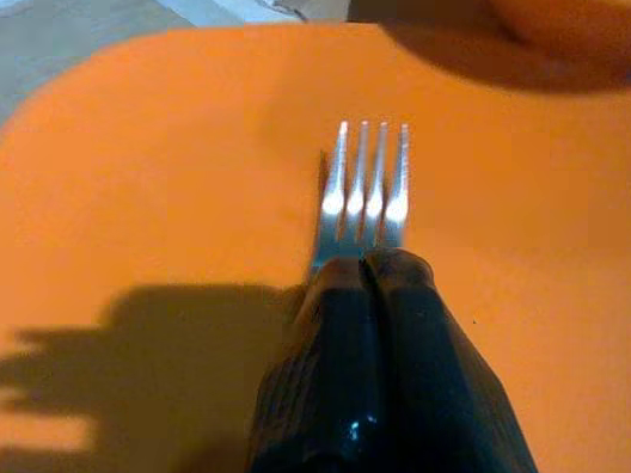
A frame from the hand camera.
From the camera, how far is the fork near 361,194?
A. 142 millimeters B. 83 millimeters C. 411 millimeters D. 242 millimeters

A

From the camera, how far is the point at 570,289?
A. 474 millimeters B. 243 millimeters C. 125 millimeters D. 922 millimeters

C

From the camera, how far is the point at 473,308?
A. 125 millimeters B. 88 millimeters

A

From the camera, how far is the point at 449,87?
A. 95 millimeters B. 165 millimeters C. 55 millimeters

B

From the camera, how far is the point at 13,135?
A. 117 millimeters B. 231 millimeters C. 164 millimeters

C

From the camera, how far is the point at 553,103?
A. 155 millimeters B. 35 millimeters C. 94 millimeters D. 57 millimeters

A

